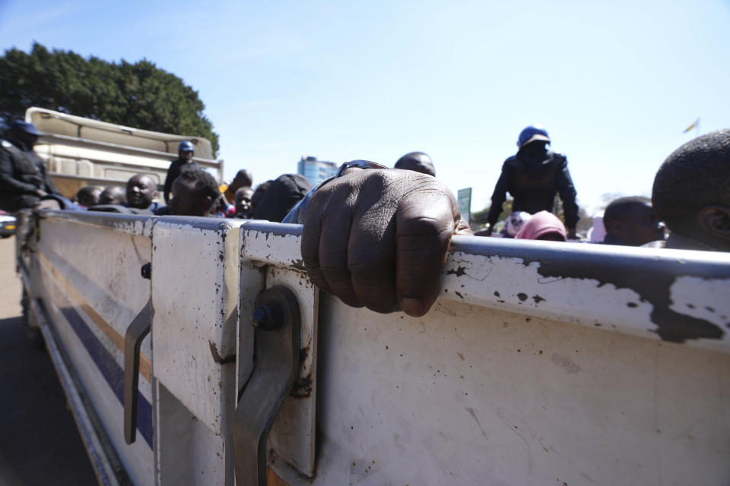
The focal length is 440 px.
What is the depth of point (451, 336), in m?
0.814
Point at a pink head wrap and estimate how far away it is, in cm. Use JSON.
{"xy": [541, 226], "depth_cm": 231.7}
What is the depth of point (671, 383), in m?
0.659
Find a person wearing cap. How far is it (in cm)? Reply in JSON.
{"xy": [534, 181], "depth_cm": 350.0}
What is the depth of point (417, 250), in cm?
72.6
